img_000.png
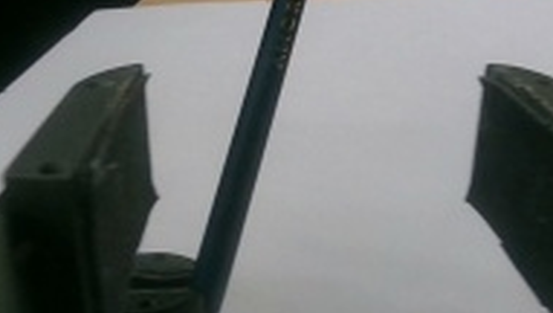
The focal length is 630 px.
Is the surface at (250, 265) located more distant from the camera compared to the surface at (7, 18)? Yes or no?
no

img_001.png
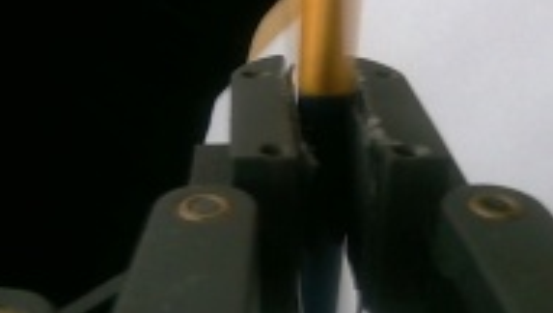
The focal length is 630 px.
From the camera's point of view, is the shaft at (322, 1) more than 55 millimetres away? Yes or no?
yes

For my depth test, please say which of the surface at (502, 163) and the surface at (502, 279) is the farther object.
surface at (502, 163)

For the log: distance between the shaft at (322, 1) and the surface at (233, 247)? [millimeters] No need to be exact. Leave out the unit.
48

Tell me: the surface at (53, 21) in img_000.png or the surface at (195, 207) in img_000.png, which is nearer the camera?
surface at (195, 207) in img_000.png

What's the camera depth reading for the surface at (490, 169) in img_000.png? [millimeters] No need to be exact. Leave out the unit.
102

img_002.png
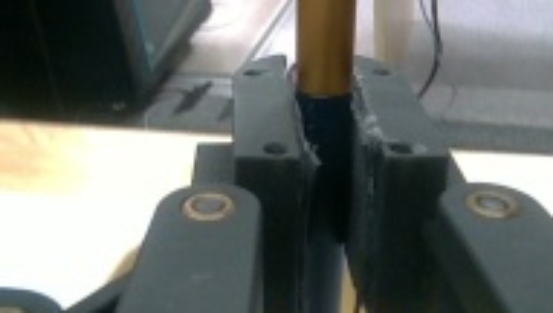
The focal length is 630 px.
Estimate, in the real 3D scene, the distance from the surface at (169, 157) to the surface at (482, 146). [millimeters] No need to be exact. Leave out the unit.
1186

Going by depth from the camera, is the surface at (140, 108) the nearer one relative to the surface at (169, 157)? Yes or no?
no

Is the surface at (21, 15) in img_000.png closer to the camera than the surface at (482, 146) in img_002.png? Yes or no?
yes

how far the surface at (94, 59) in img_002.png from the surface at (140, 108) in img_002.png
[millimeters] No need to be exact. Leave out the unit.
215

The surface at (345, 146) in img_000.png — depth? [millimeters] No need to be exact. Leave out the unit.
323

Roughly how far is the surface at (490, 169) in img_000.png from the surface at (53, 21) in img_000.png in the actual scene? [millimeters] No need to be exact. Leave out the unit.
1365

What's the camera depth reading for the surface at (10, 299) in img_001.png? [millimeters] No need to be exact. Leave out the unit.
65

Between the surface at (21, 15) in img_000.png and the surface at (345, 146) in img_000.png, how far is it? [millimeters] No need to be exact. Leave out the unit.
1126

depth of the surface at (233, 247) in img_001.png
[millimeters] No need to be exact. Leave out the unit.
71

